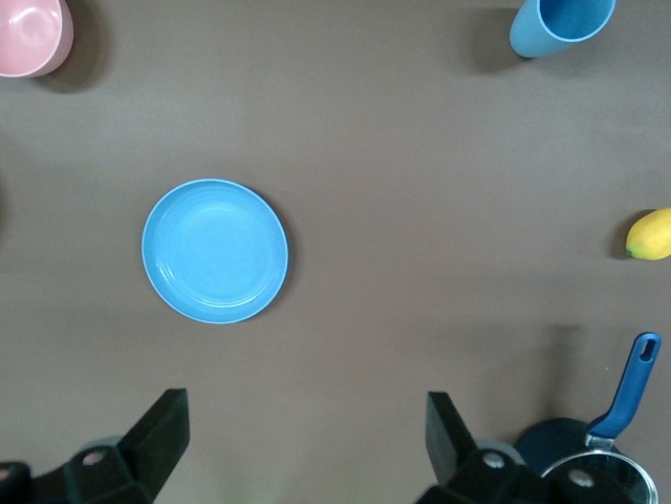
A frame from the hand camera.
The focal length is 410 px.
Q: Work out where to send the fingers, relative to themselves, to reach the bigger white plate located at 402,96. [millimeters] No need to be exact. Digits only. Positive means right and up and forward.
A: Not in view.
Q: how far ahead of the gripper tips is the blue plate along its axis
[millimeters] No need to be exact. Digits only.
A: 403
